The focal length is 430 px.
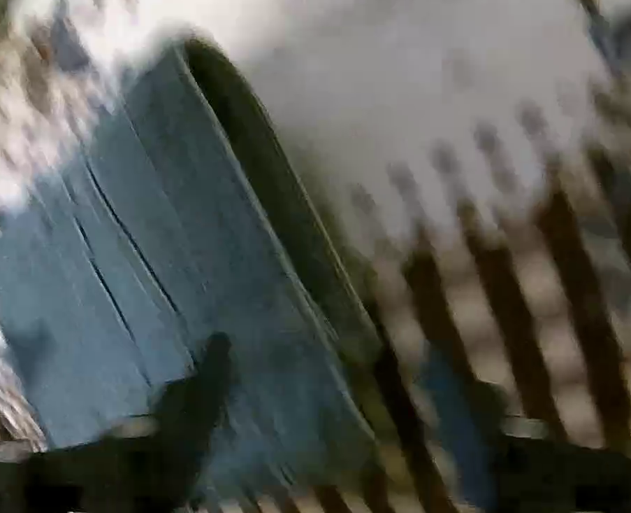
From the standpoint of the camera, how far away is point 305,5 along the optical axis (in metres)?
0.244

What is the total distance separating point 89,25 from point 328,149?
12.60 inches

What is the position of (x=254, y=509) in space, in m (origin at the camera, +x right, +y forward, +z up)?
(-0.050, 0.297, -0.202)

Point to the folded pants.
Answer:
[162, 262]

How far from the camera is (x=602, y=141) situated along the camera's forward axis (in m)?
0.177

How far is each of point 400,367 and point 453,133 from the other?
0.431 feet

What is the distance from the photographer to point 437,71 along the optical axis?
21.2 cm

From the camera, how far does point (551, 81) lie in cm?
18.5

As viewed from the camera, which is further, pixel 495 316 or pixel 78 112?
pixel 78 112

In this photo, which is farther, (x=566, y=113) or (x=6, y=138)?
(x=6, y=138)

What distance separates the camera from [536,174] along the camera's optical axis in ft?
0.637

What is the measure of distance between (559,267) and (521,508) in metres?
0.165

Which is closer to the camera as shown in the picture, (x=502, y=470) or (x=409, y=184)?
(x=502, y=470)

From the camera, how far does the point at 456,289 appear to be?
0.216m

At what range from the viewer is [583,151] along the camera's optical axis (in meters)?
0.182

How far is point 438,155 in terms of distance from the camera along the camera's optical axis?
216mm

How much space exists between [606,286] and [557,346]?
40 mm

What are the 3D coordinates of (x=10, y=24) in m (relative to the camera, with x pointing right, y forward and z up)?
(-0.470, 0.459, 0.342)
